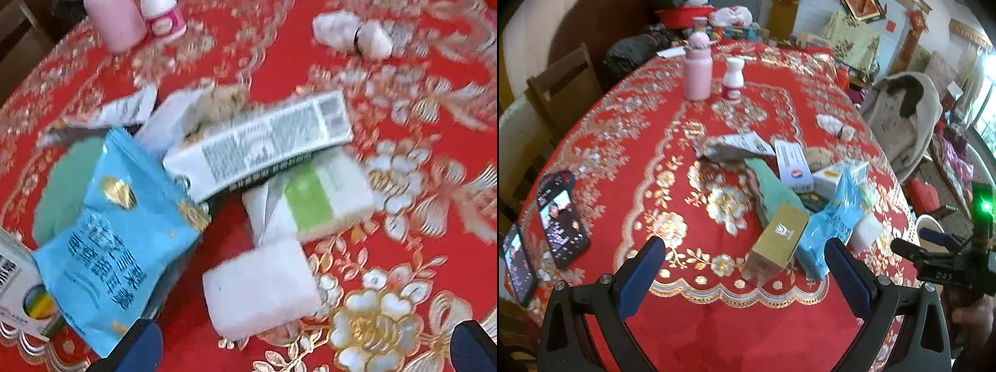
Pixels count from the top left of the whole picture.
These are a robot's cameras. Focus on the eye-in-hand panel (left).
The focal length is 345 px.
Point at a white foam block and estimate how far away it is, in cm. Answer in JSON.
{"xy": [261, 287], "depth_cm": 17.0}
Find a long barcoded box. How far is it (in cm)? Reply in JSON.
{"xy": [264, 149], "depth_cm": 20.3}
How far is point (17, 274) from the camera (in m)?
0.159
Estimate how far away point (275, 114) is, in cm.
19.9
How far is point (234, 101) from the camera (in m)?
0.238
